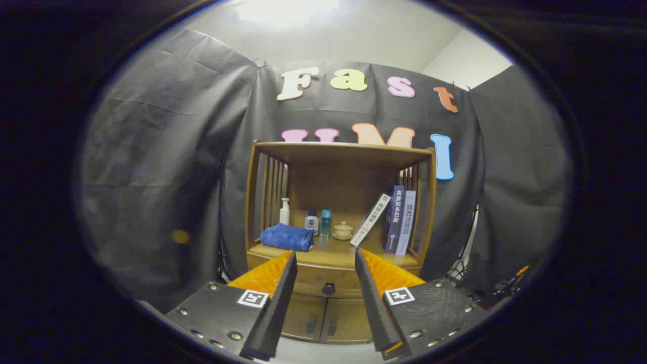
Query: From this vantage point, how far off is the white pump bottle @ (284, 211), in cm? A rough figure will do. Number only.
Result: 70
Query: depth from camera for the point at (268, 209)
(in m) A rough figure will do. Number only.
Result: 0.61
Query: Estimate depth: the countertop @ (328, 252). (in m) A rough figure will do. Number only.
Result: 0.53
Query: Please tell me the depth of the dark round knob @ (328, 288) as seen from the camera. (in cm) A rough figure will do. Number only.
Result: 37
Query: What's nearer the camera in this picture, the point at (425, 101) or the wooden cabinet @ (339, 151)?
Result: wooden cabinet @ (339, 151)
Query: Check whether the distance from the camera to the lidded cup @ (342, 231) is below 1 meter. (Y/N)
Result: Y
